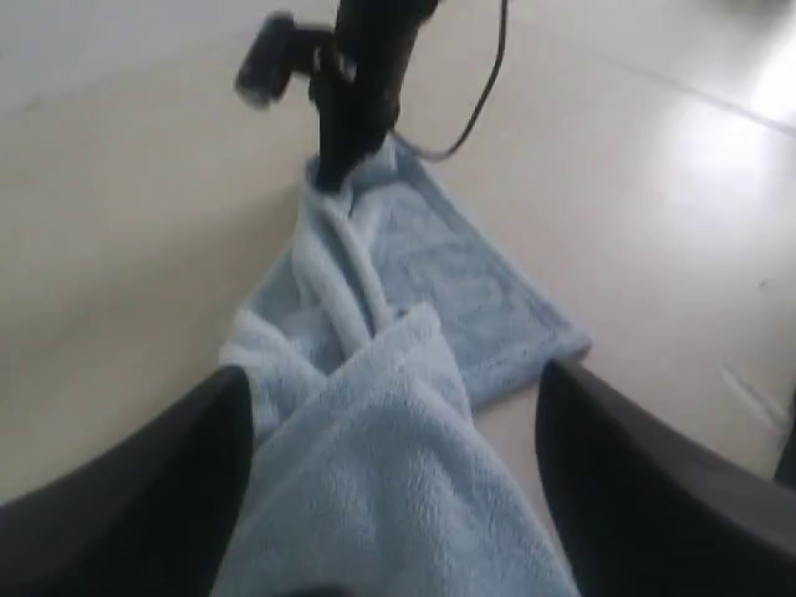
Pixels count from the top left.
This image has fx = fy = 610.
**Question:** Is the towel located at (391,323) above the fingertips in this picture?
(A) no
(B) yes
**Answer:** B

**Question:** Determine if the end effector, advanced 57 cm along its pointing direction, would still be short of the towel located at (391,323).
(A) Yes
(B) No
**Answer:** B

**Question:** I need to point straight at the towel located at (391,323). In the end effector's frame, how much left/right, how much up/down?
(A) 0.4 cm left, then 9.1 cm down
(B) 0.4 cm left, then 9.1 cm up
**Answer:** A

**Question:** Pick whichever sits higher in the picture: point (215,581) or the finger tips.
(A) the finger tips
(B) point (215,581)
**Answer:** A

